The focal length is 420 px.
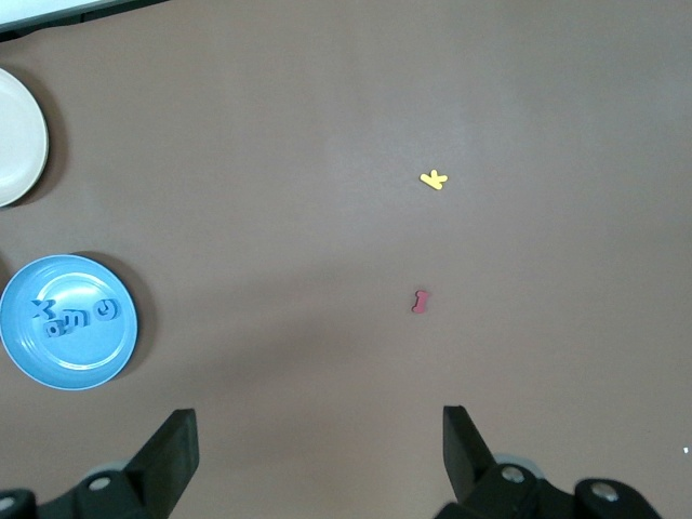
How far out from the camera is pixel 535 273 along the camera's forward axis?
1.983ft

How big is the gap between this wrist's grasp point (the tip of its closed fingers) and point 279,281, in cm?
45.5

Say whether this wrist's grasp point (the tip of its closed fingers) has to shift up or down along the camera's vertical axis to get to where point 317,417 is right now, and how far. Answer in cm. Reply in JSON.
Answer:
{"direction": "down", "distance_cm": 17.7}

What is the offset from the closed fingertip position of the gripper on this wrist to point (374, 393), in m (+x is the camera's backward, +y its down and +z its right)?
(-0.462, 0.138, 0.050)

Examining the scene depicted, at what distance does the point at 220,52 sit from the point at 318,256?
0.314 m

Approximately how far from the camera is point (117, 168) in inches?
23.31

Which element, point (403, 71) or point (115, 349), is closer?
point (403, 71)

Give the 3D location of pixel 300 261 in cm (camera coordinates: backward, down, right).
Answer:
(-60.5, 0.0, -6.9)

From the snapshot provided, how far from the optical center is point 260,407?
2.067 feet

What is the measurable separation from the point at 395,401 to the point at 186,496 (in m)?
0.360

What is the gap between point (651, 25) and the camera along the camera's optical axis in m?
0.565

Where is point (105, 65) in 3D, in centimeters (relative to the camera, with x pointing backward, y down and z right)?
(-57.7, -27.3, -33.8)

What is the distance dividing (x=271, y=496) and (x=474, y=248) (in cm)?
49.0

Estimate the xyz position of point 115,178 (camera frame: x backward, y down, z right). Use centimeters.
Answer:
(-59.4, -11.8, -33.3)

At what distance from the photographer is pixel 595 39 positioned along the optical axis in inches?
22.36

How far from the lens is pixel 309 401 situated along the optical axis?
62.9cm

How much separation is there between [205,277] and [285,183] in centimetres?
18.0

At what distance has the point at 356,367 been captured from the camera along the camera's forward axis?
62.2 centimetres

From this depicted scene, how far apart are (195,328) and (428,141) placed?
1.420 feet

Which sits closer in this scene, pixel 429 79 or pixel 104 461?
pixel 429 79

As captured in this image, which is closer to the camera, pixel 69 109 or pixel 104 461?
pixel 69 109

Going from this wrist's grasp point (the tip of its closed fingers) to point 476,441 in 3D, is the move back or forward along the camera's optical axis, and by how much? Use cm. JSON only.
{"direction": "back", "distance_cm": 4.3}

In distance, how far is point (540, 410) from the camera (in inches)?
24.70

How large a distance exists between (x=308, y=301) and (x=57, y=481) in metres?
0.488

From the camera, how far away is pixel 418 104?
0.579 m
